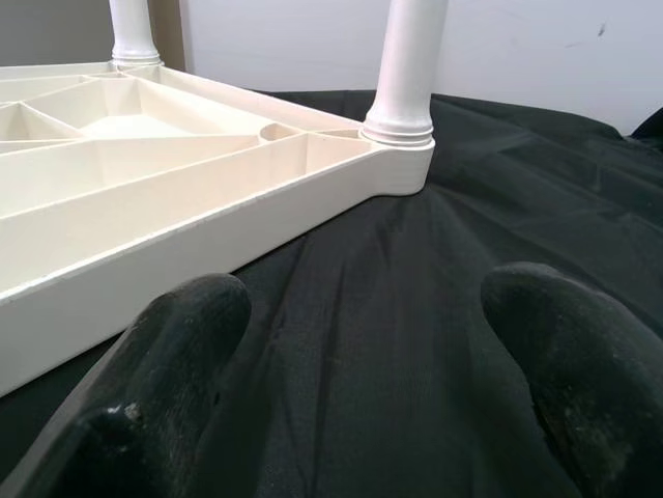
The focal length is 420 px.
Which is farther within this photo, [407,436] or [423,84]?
[423,84]

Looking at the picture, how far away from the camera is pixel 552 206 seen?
24.9cm

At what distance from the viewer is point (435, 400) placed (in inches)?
4.80

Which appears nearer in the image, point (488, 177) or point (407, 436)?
point (407, 436)

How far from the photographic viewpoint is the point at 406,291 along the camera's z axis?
0.169 metres

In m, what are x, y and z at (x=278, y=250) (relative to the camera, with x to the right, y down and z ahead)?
(-0.024, 0.003, 0.184)

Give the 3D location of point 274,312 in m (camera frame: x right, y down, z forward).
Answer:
(-0.021, 0.025, 0.150)

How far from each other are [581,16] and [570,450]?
19.11 inches

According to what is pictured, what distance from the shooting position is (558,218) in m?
0.238

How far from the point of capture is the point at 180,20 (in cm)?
51.7

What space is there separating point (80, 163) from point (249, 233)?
3.76 inches

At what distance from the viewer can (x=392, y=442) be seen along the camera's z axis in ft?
0.361

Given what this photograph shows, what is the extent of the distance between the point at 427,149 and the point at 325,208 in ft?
0.243

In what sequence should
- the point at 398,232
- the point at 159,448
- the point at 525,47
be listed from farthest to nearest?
the point at 525,47 → the point at 398,232 → the point at 159,448

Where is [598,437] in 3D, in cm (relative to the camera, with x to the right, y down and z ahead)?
(4.0, 2.9, 6.3)

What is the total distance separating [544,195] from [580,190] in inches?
1.45

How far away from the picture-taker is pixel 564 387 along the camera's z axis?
70 mm

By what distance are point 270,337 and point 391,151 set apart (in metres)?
0.132

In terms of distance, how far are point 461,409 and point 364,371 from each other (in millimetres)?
30

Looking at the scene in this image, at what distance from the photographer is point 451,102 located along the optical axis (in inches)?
17.76

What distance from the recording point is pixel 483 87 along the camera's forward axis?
46.1 centimetres

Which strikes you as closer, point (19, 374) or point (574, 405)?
point (574, 405)

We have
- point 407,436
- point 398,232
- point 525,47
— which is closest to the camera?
point 407,436
